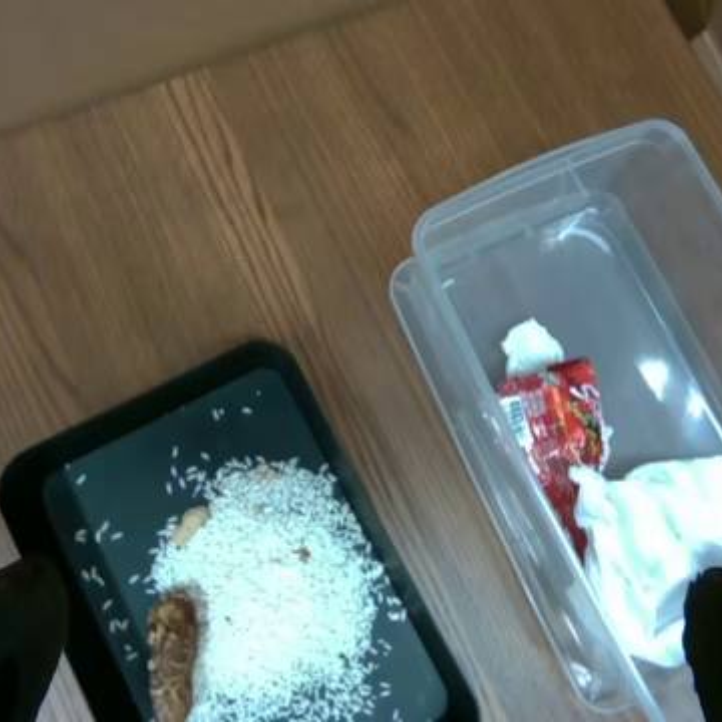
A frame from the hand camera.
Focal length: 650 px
(1) What's the approach-axis offset to the black tray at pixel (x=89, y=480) from the fingertips?
Solution: 0.259 metres
(2) To center the gripper on the black tray, go left or right?
Solution: left
